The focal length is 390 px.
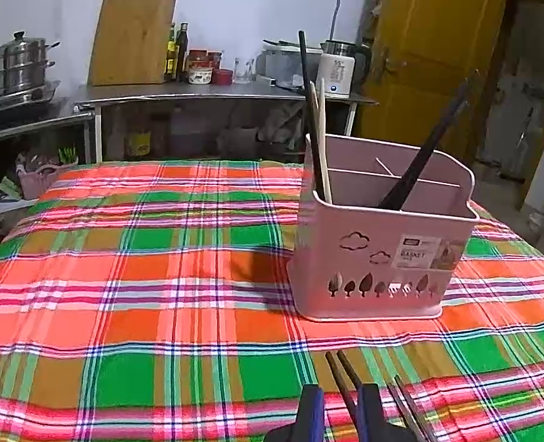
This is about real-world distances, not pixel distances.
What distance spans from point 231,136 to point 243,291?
1.48 metres

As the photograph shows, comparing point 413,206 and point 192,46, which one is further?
point 192,46

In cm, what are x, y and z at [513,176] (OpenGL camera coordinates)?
(244.3, 56.6, -342.6)

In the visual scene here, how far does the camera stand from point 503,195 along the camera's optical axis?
10.158 ft

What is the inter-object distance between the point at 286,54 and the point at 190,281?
148.7 centimetres

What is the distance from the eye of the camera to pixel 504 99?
3.27m

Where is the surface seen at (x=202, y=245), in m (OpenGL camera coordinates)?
(-0.075, -0.025, -0.412)

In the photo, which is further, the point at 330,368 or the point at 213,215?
the point at 213,215

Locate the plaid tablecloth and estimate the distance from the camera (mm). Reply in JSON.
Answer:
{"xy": [111, 334], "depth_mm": 286}

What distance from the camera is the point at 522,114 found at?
339.7 cm

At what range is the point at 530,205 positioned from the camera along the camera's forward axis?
2.78 m

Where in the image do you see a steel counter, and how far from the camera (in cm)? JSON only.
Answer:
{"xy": [224, 93], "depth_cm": 137.2}

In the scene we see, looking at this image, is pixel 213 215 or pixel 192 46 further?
pixel 192 46

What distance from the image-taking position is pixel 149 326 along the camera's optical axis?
0.30 metres

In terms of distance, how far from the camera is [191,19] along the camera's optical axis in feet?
5.06

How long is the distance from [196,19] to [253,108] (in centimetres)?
52.0

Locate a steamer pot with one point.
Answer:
(14, 68)

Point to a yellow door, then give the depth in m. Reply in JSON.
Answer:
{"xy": [437, 14], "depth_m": 1.598}

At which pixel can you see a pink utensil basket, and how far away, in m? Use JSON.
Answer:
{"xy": [387, 246], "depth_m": 0.305}

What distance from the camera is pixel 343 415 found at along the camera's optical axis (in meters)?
0.24

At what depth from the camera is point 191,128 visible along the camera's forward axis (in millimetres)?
1678

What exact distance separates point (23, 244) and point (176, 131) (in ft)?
4.38
